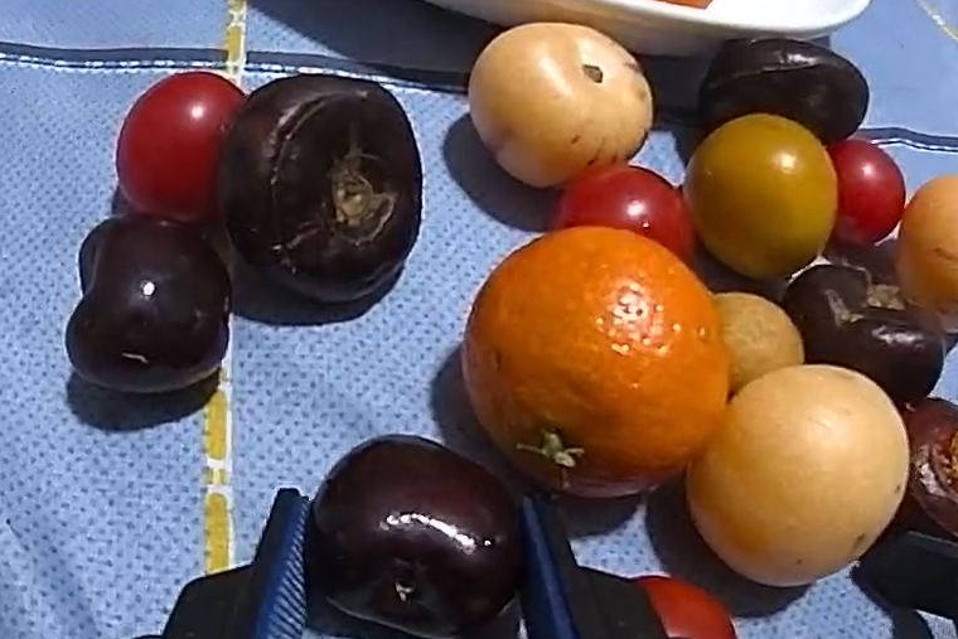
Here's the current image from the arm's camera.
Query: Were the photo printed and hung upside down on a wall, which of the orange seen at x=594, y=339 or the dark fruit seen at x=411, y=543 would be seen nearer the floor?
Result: the orange
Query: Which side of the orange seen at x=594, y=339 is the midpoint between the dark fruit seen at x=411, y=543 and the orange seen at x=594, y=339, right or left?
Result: left
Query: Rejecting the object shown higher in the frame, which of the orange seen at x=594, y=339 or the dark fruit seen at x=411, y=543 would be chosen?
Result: the dark fruit
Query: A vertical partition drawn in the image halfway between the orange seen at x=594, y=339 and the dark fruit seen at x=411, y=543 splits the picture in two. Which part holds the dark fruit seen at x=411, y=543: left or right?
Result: left
